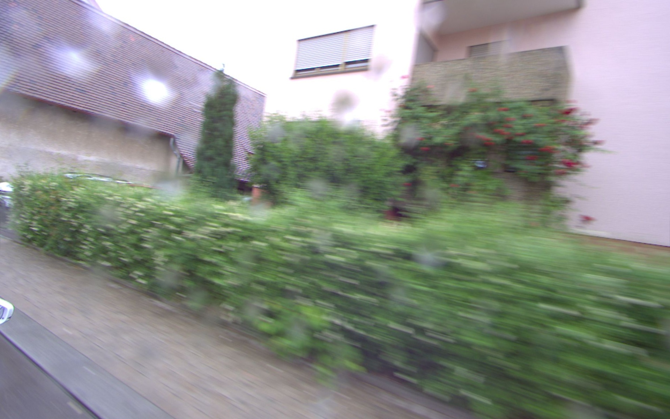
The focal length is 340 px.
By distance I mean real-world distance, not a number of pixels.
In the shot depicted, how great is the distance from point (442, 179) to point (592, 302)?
680 cm

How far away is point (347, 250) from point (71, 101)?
47.8 feet

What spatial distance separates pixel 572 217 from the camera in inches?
344

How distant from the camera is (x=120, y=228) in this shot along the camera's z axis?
4909mm

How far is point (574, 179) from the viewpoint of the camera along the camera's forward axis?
7613mm

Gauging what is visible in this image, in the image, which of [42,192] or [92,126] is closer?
[42,192]

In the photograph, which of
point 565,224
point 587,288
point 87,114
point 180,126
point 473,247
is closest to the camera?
point 587,288

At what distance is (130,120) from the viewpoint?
14469 mm

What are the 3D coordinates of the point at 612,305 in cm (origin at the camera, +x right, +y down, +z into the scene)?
(163, 49, 203)

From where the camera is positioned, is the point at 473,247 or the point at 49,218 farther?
the point at 49,218

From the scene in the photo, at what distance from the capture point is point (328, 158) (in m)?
7.12

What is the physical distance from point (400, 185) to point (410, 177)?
0.58 m

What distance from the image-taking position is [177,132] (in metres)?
16.3

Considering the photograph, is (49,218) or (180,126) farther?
(180,126)

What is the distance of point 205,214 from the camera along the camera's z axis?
13.2 ft

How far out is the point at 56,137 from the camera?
42.1 ft

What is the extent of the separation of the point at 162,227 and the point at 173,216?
0.34m

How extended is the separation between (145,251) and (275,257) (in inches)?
93.9

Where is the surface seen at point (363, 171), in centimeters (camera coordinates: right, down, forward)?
(55, -96, 721)

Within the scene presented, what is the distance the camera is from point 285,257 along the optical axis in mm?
3372

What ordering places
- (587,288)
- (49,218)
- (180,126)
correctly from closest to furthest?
(587,288)
(49,218)
(180,126)

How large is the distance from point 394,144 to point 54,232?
6.85m

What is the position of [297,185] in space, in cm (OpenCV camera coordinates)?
(-83, -67, 727)
